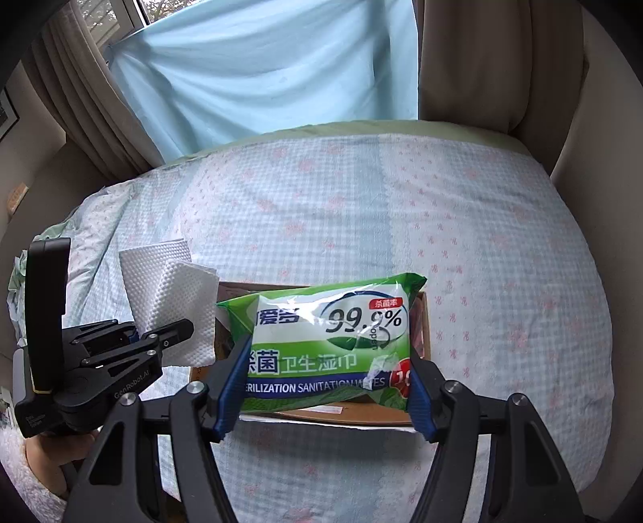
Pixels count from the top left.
19 cm — is the spot at pixel (161, 452) closer than that to the camera?
Answer: No
How far does the camera sit from the spot at pixel (353, 482)?
Answer: 27.0 cm
Need depth of the spot at pixel (480, 120) from the camera.
Answer: 56.7 cm
If I'm looking through this camera, how far away is the spot at pixel (191, 268)?
Answer: 19.7 cm
For this photo, is the spot at pixel (330, 171) or the spot at pixel (236, 443) closer to the camera?
Answer: The spot at pixel (236, 443)
The spot at pixel (261, 475) is how far from the camera?
Answer: 29.5 cm
